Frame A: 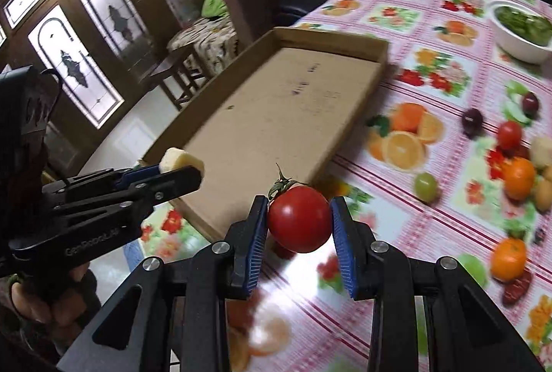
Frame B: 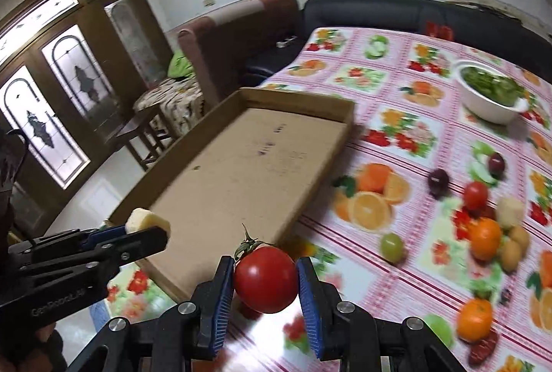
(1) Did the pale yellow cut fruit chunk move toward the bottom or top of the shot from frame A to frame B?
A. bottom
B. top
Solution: A
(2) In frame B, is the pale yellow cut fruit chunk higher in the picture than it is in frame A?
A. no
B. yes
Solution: A
